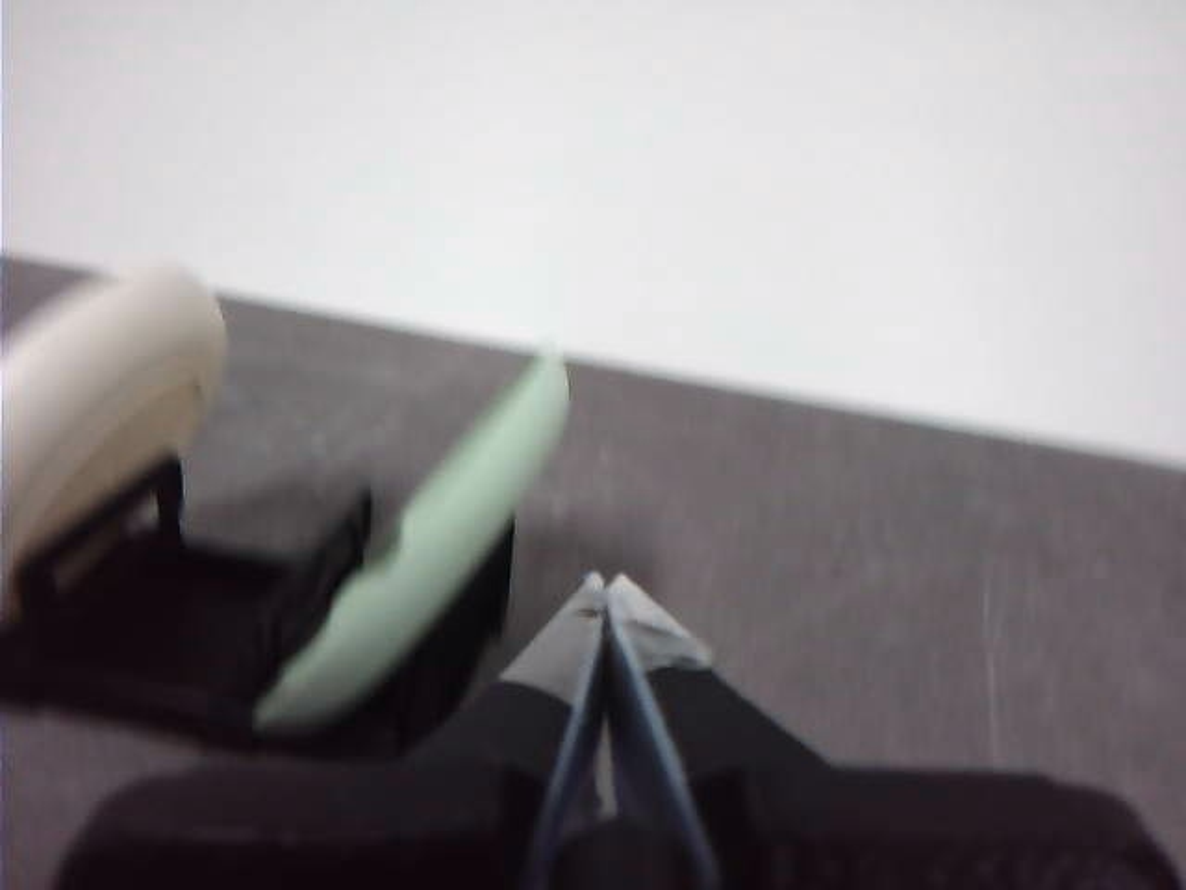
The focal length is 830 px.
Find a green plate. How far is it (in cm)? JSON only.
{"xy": [416, 546], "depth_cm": 26.6}
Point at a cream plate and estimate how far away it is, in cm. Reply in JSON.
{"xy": [93, 416], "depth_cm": 31.7}
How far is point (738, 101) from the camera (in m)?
0.691
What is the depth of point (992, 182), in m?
0.686
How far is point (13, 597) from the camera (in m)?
0.343
